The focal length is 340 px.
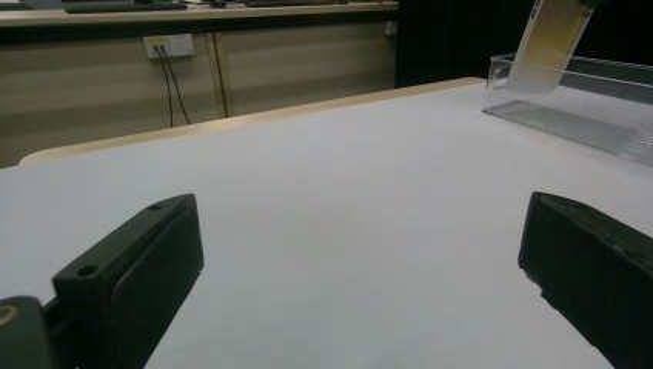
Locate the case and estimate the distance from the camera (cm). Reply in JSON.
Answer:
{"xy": [552, 42], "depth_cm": 41.8}

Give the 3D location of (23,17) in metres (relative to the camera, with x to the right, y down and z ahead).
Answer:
(-0.938, -0.518, 1.031)

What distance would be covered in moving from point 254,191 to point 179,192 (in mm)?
65

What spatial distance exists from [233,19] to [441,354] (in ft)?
4.748

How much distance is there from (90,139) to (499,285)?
1469mm

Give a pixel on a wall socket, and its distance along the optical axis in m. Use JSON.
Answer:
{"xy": [170, 45], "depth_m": 1.251}

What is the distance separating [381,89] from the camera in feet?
6.397

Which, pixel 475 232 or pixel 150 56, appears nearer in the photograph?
pixel 475 232

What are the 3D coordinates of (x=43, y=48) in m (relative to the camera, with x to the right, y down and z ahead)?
(-0.916, -0.442, 1.073)

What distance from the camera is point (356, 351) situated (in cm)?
16.4

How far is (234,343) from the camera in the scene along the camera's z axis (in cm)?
16.9

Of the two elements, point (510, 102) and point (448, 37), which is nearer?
point (510, 102)

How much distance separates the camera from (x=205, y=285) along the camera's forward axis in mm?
201

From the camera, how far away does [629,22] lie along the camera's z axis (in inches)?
33.68

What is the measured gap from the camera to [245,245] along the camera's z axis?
232 mm

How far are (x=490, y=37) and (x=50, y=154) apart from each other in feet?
4.460

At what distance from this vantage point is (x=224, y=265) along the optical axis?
21.6 cm

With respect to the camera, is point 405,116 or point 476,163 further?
point 405,116

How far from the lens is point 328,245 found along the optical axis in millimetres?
232
